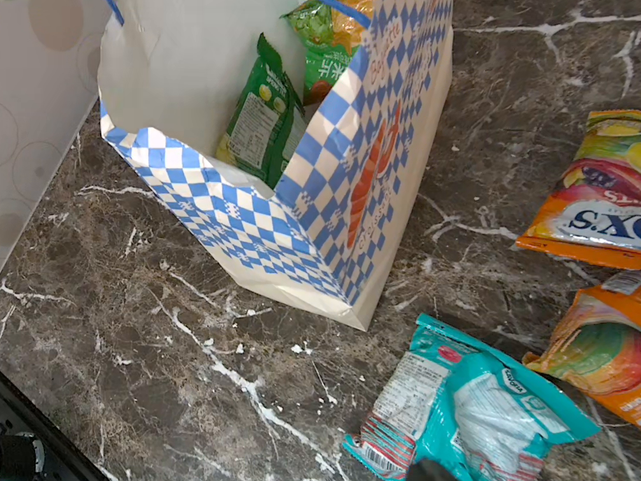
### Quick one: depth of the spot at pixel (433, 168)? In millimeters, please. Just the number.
494

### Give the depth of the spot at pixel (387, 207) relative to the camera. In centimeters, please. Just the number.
37.1

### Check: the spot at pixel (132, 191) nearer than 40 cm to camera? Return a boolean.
False

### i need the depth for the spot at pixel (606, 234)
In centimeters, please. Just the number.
38.4

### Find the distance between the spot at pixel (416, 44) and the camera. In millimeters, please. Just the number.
319

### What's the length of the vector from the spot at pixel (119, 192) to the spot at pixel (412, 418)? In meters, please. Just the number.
0.466

